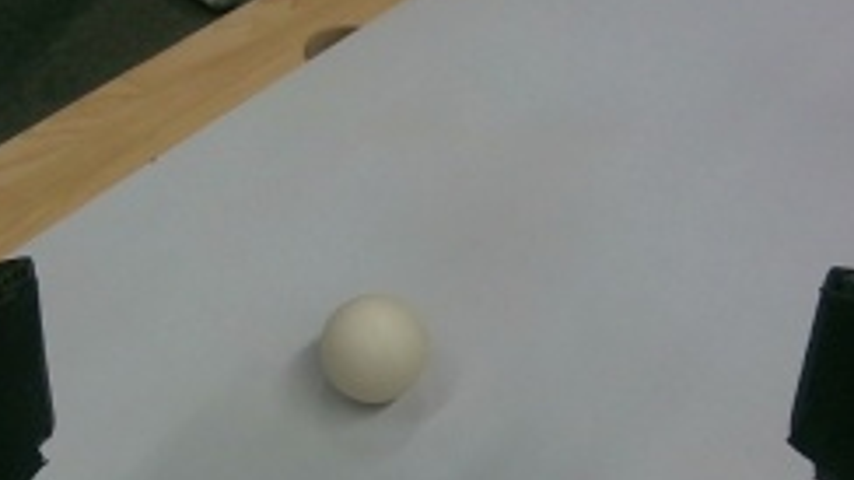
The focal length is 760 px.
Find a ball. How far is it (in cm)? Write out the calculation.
Location: (372, 352)
Edge pixels: (330, 390), (412, 308)
Size in the image = √((412 − 330)² + (390 − 308)²) = 116 px
Real size ≈ 4.2 cm
Distance = focal length × real size ÷ size in the image = 760 × 4.2 ÷ 116 = 27.5 cm
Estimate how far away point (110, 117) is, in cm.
44.4
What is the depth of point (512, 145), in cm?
38.4
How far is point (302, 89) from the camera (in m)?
0.420
